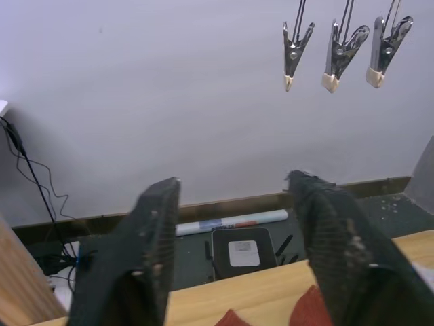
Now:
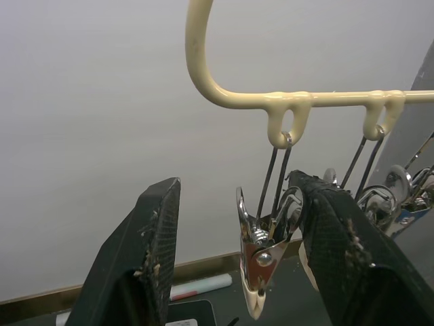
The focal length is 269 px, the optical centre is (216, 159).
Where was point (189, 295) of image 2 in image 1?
[249, 223]
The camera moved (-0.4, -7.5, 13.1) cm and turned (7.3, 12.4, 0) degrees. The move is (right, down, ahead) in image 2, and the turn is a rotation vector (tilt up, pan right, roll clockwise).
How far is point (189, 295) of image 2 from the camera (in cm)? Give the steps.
Match in image 1: (249, 223)
Lens distortion: small
Without the rotation = (249, 223) rotated by (-7.3, -12.4, 0) degrees = (191, 260)
Disparity in y = 260 − 295 = -35 px
Pixels from centre = 260 − 159 = 101 px
Depth = (focal length × move down − pixels from centre × move ahead) / disparity = (269 × (-7.5) − 101 × 13.1) / (-35) = (-2017.5 − 1323.1) / (-35) = -3340.6 / (-35) = 95.4 cm
